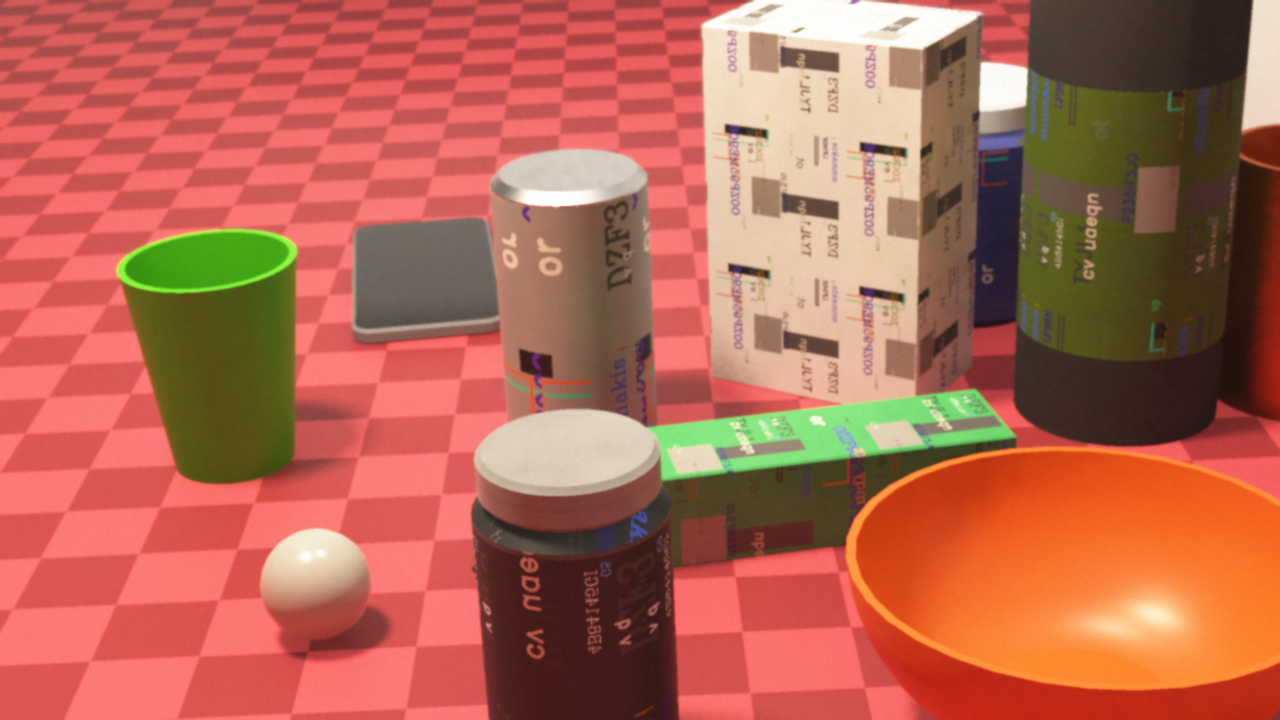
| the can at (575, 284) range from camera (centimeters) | 77.2 |
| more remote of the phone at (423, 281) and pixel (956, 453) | phone at (423, 281) |
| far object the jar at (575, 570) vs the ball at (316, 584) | ball |
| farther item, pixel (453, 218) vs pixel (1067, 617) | pixel (453, 218) |
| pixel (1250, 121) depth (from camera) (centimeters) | 95.9 |
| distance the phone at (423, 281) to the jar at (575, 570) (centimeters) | 46.3 |
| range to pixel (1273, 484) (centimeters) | 76.6 |
